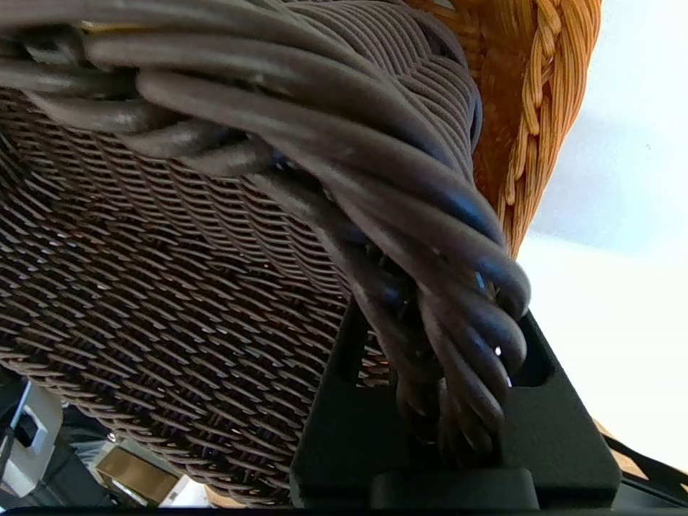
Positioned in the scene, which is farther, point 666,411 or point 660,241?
point 666,411

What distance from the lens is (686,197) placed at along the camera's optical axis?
0.839 feet

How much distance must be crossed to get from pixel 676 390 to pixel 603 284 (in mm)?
106

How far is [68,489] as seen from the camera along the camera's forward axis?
54.0 centimetres

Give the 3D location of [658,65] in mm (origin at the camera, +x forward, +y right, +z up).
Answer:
(230, 166, 102)

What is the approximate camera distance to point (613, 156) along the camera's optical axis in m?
0.262

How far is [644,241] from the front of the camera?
28.0 cm

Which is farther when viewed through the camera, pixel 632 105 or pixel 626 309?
pixel 626 309

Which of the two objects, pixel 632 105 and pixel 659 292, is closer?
pixel 632 105

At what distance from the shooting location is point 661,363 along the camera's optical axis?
1.043ft

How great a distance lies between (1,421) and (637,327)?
56.1 centimetres

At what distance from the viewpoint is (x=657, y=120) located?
24.3 cm

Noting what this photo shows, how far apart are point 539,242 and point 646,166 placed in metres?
0.081

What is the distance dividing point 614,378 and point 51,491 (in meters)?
0.574

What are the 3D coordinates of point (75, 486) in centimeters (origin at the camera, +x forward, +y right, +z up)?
(55.3, -30.6, -26.2)

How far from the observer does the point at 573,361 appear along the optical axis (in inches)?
13.63

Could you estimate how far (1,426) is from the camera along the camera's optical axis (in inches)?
18.20
